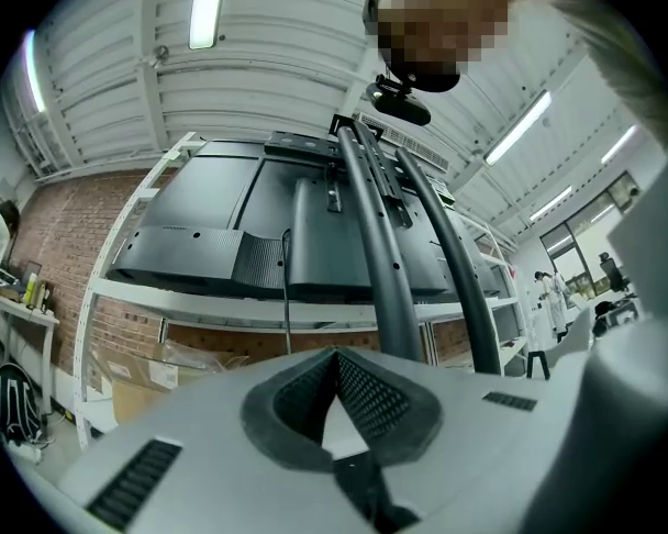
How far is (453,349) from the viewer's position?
4.525 ft

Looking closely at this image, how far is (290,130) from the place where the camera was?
146.6cm

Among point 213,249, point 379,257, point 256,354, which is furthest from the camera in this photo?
point 256,354

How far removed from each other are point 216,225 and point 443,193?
695mm

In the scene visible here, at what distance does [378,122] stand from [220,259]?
1.824 m

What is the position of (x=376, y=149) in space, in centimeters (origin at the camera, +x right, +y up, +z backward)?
(14.7, 40.4, -49.0)

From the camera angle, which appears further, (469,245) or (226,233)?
(469,245)

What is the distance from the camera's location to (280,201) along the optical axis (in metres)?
0.362

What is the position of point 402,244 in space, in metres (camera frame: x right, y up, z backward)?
(0.158, 0.051, -0.362)

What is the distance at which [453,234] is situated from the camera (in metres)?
0.313

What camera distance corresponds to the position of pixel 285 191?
1.259 ft

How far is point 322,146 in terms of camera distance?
0.402m

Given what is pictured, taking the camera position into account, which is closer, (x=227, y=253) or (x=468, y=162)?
(x=227, y=253)

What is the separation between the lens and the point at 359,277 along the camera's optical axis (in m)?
0.278

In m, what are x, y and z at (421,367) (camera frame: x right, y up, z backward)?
(0.046, -0.054, -0.074)

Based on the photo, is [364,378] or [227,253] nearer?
[364,378]

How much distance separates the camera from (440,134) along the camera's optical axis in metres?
1.458

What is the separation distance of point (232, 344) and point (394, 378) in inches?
44.51

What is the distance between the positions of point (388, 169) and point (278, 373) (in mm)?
539

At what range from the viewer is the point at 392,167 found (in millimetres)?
467

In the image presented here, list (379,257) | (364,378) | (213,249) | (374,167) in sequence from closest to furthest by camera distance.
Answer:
1. (364,378)
2. (379,257)
3. (213,249)
4. (374,167)

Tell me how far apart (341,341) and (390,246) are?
3.427ft

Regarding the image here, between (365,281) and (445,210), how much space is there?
11.05 inches
